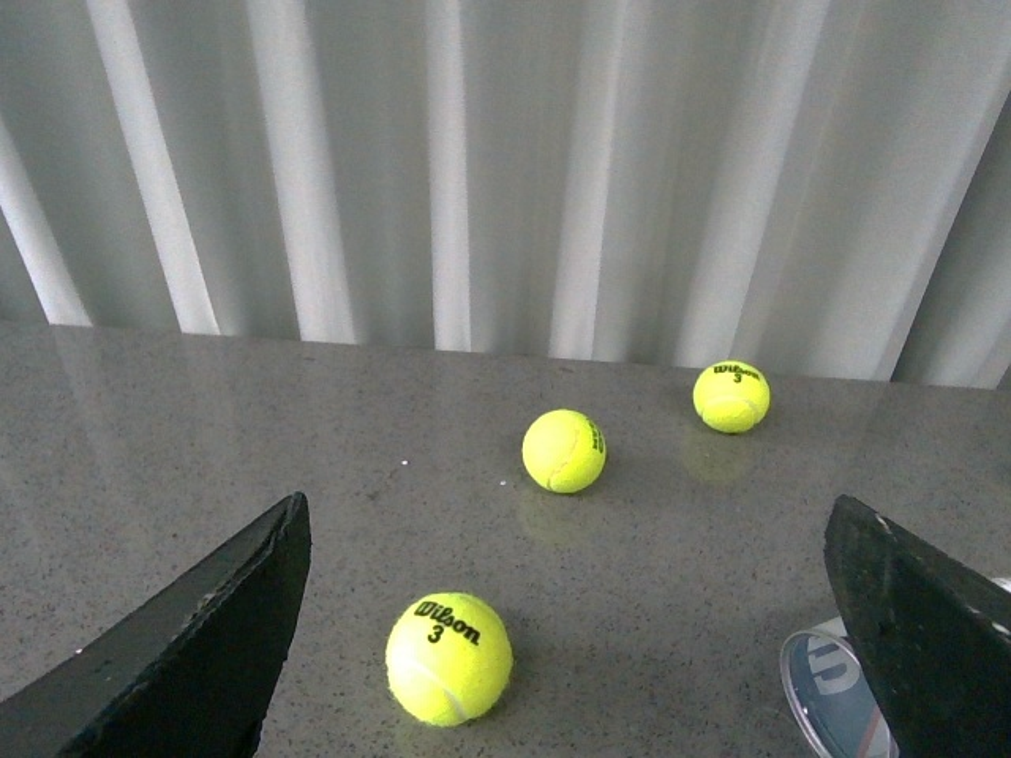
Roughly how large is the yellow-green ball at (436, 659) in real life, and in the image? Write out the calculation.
Real size ≈ 6.6 cm
Opposite edges: (386, 659), (512, 659)
Size in the image = 512 − 386 = 126 px
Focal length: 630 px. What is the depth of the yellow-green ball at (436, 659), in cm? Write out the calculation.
Distance from the camera = focal length × real size ÷ size in the image = 630 × 6.6 ÷ 126 = 33.0 cm
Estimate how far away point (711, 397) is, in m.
0.583
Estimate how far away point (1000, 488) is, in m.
0.554
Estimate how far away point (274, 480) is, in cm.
51.1
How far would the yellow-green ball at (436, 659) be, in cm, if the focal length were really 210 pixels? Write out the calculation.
Distance from the camera = focal length × real size ÷ size in the image = 210 × 6.6 ÷ 126 = 11.0 cm
